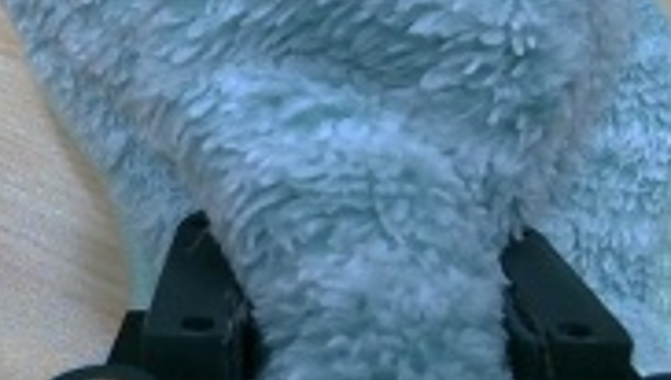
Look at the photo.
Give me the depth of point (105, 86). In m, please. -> 0.098
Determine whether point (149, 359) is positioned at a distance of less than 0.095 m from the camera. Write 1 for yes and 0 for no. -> 1
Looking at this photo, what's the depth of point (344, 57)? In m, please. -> 0.089
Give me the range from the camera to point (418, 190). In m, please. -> 0.086
